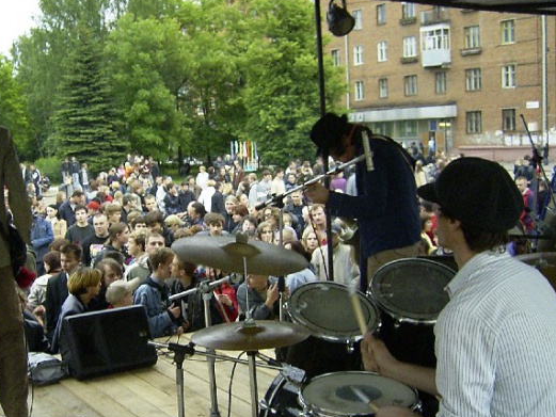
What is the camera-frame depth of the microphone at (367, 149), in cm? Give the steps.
Edges: (364, 131), (370, 171)
Actual size across the line of sight ≈ 15.6 cm
Size in pixels = √((370 − 364)² + (171 − 131)²) = 40 px
Focal length ≈ 800 px
Depth = focal length × actual size / size in pixels = 800 × 15.6 / 40 = 312.0 cm
